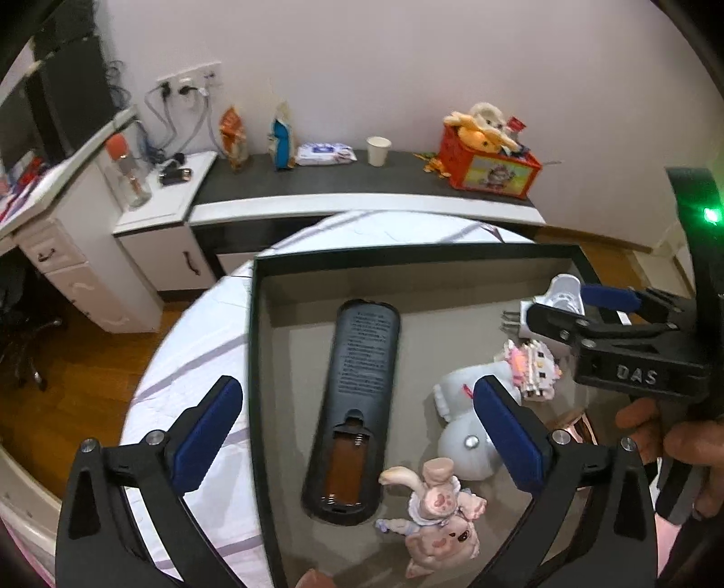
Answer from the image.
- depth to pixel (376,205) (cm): 76
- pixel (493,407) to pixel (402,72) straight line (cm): 100
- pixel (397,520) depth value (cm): 13
